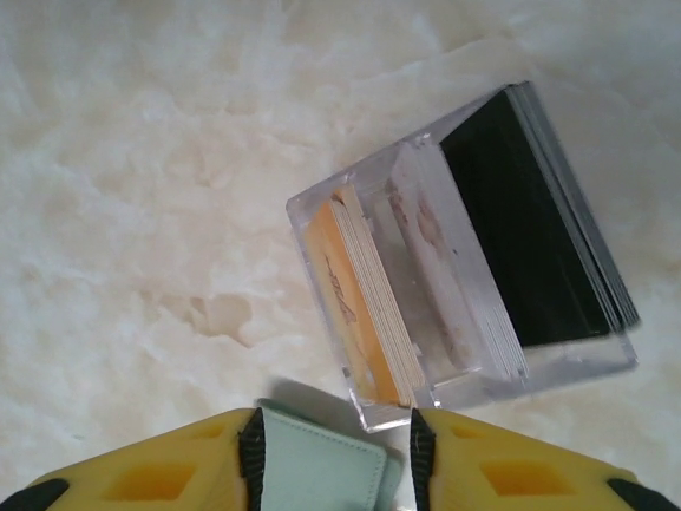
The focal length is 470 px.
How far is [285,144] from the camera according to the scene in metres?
0.254

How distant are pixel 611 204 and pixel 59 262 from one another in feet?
1.045

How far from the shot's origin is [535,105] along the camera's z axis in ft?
0.496

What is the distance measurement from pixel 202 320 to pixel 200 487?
211 millimetres

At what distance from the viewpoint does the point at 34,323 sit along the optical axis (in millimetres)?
302

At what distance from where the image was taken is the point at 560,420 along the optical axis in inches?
8.17

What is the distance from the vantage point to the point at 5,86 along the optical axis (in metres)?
0.320

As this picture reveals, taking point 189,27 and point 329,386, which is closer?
point 329,386

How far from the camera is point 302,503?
225 millimetres

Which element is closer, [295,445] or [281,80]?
[295,445]

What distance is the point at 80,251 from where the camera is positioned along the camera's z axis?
29.3 centimetres

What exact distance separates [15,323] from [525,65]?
1.136ft

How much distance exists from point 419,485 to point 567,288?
0.090 metres

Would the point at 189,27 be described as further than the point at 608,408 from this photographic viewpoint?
Yes

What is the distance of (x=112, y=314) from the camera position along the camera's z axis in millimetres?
283

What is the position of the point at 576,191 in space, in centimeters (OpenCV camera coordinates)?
(7.5, -2.0, 14.8)

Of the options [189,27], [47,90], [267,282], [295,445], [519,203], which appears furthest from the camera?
[47,90]

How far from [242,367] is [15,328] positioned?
172 mm

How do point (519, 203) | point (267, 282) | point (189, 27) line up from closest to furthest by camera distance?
point (519, 203) → point (267, 282) → point (189, 27)

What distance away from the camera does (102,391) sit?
283mm

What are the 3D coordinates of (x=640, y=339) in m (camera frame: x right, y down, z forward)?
(0.129, 0.036, 0.200)

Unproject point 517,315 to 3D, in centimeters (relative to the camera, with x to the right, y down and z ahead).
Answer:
(6.4, 2.2, 16.7)

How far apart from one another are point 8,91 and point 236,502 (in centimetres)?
36.1
